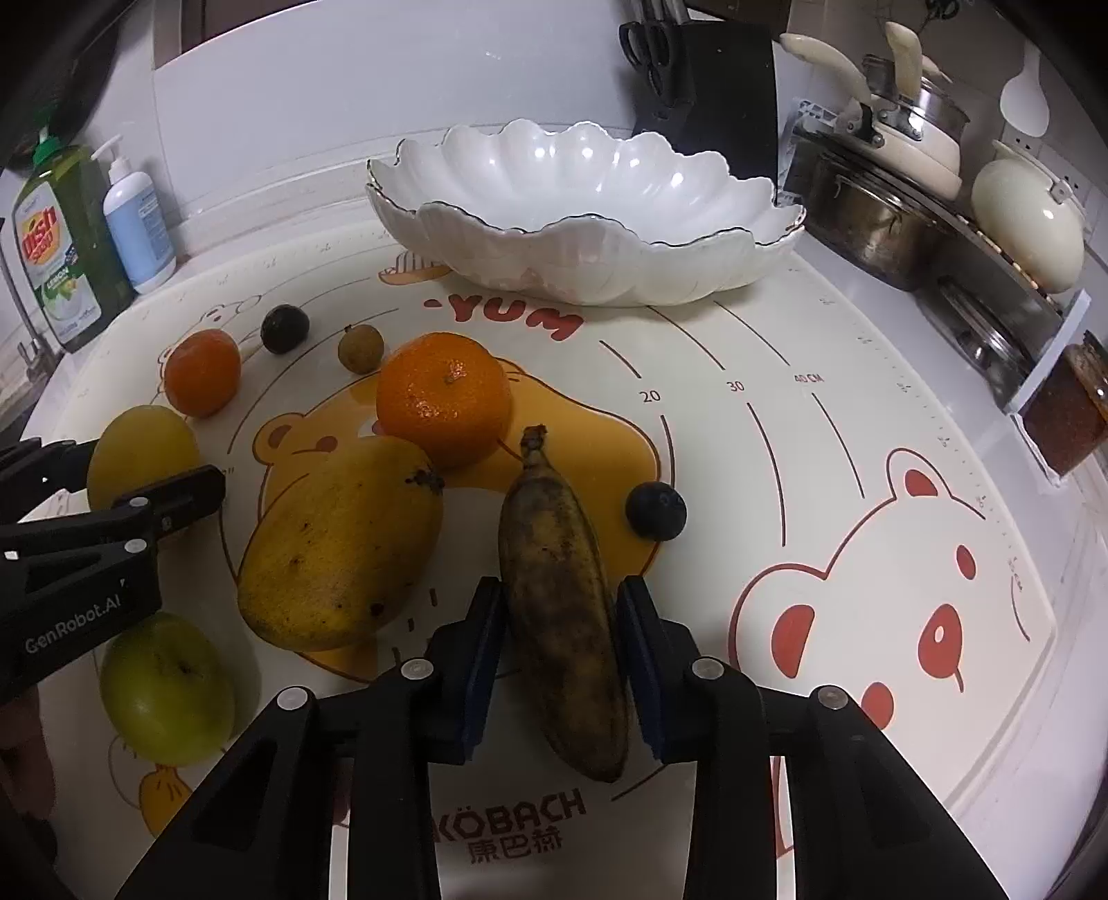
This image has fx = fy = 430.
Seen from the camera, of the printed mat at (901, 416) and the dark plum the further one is the printed mat.
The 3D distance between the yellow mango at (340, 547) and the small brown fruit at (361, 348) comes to 4.4 inches.
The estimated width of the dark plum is 0.8 inches.
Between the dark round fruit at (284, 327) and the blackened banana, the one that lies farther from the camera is the dark round fruit.
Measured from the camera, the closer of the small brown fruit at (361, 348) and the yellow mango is the yellow mango.
